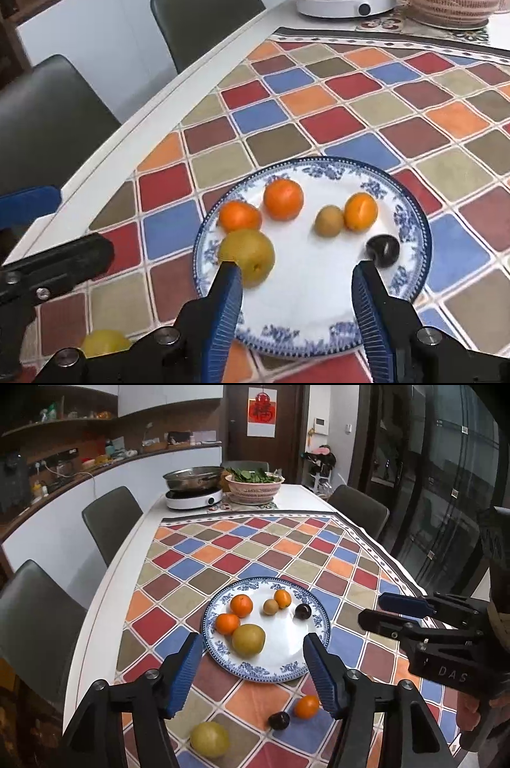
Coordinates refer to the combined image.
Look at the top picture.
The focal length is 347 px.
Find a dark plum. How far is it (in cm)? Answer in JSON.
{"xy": [386, 247], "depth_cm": 27.8}
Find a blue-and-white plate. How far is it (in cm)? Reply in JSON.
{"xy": [291, 297], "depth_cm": 28.1}
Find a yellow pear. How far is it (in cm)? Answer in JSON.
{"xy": [104, 343], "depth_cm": 22.6}
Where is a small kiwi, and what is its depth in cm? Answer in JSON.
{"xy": [329, 221], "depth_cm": 30.9}
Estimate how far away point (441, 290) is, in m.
0.266
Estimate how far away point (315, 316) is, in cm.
26.4
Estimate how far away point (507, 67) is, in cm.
51.8
